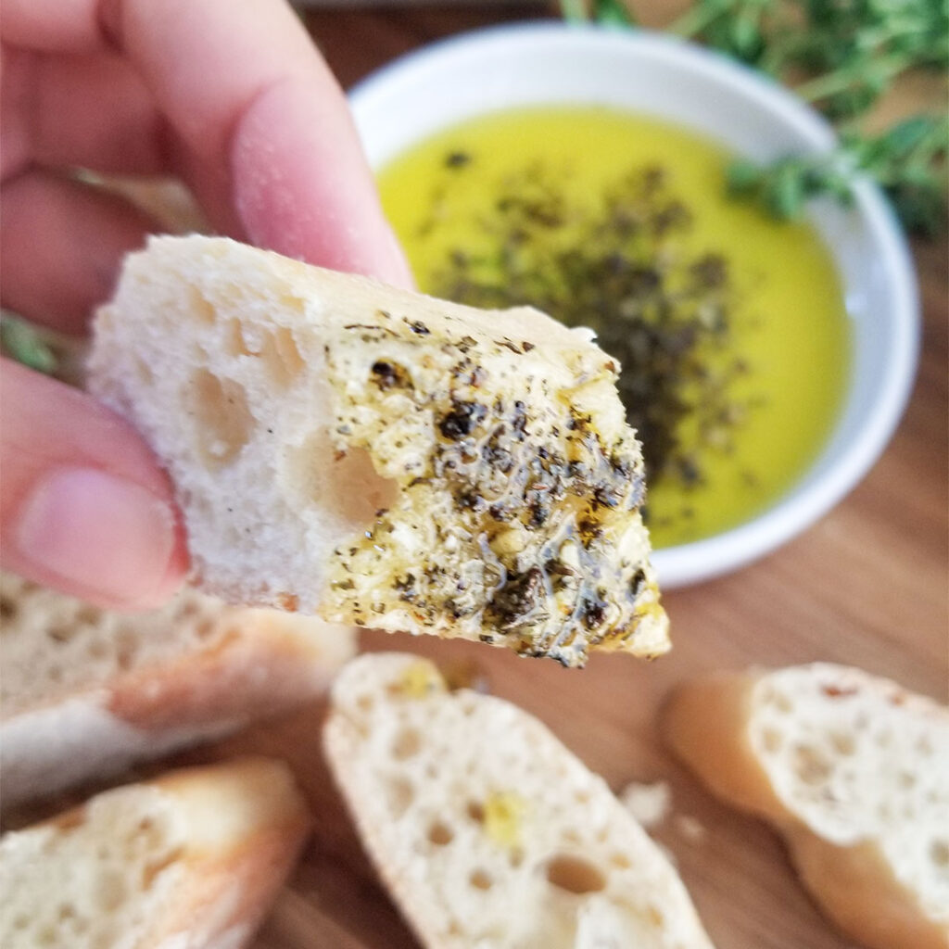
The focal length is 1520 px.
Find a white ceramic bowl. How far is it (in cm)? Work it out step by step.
Location: (719, 119)
Opposite edges: (499, 28), (894, 426)
Size in the image = √((894 − 499)² + (426 − 28)²) = 561 px
Physical size ≈ 9.3 cm
Distance from the camera = focal length × physical size ÷ size in the image = 1520 × 9.3 ÷ 561 = 25.2 cm
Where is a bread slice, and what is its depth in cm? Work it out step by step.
Location: (384, 449)
Opposite edges: (99, 317), (654, 578)
Size in the image = √((654 − 99)² + (578 − 317)²) = 613 px
Physical size ≈ 6.6 cm
Distance from the camera = focal length × physical size ÷ size in the image = 1520 × 6.6 ÷ 613 = 16.4 cm
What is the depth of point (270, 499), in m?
0.166
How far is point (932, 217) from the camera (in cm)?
25.8
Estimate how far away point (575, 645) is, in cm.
16.7
